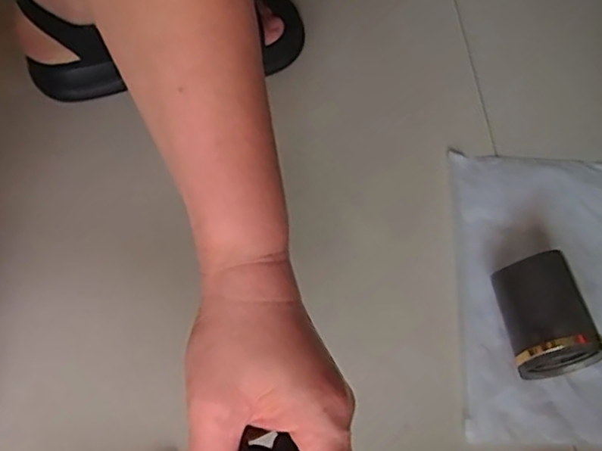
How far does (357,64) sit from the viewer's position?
596 mm

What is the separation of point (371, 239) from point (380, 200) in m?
0.04

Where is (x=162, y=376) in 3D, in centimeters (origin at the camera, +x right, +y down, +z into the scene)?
(-10.5, 11.5, 46.2)

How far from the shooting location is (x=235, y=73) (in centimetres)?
27.9

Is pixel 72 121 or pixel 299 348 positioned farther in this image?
pixel 72 121

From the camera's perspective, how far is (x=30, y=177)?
557 mm

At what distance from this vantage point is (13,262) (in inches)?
20.45

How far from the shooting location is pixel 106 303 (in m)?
0.50

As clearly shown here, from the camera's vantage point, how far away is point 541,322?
1.462 ft

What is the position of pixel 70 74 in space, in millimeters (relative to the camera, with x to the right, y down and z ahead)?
(-206, -135, 549)

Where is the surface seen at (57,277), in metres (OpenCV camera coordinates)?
(-0.202, 0.043, 0.514)

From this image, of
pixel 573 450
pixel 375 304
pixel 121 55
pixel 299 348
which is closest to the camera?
pixel 299 348

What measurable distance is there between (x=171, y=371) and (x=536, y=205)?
1.113 ft

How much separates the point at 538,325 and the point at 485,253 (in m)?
0.08

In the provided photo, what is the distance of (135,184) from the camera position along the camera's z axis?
0.55 metres

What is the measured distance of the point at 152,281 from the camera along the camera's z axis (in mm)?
505

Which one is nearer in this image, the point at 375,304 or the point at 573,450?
the point at 573,450

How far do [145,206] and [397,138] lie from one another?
0.805ft

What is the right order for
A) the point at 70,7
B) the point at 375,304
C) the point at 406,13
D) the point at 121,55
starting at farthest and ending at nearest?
the point at 406,13
the point at 375,304
the point at 70,7
the point at 121,55

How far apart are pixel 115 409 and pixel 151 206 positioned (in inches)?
6.79

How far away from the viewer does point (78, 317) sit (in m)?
0.49

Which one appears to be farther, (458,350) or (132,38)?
(458,350)

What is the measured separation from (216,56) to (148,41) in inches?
1.21
